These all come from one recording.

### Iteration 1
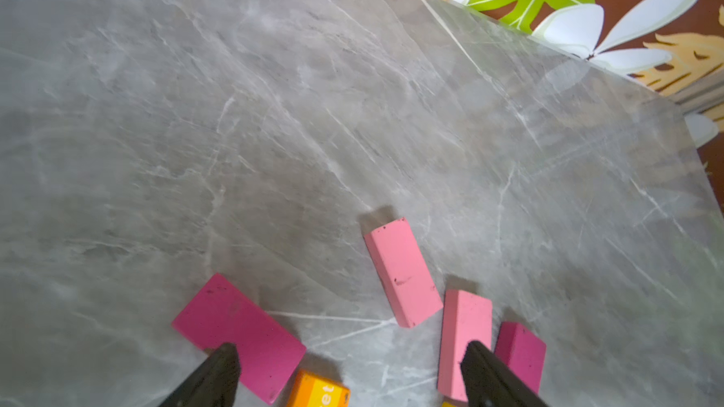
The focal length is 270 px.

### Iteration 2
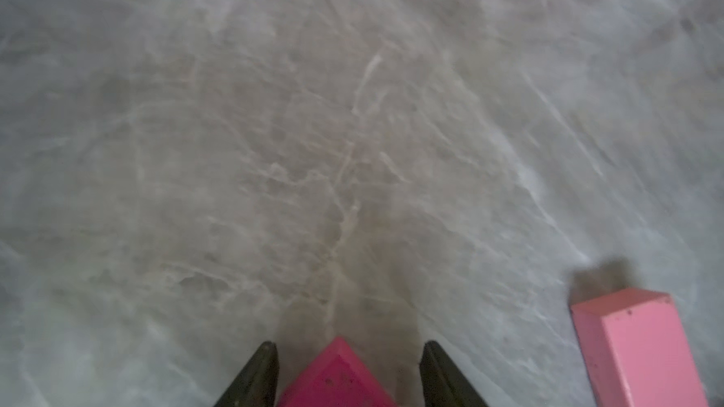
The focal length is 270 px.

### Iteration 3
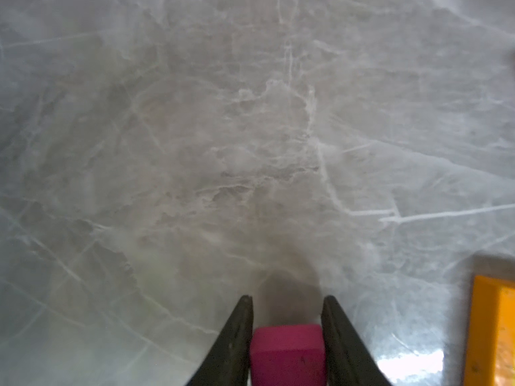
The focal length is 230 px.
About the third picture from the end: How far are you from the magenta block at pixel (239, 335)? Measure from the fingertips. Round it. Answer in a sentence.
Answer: I estimate 3 inches.
